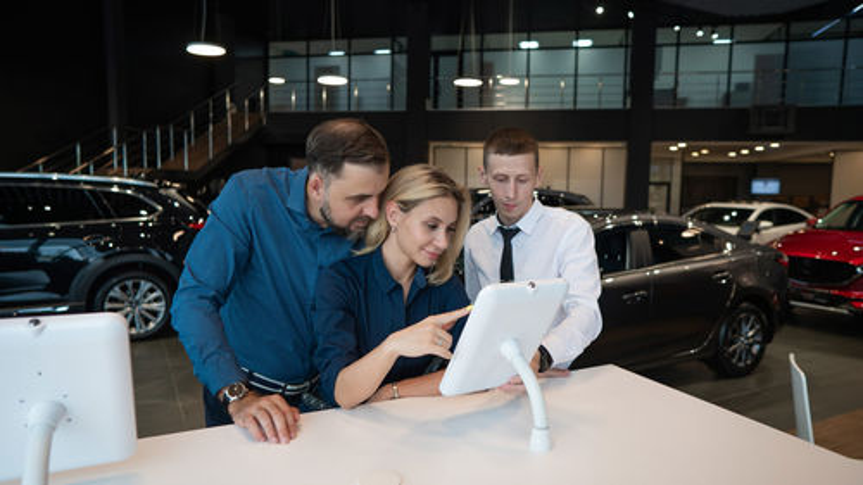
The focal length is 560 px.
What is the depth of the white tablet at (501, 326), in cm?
130.5
